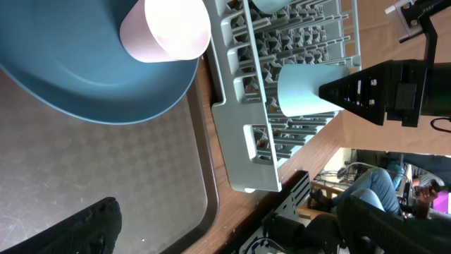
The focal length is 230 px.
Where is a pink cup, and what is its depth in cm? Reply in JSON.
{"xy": [165, 27], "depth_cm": 21.2}
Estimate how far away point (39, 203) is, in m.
0.22
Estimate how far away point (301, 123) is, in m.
0.55
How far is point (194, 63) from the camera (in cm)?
28.6
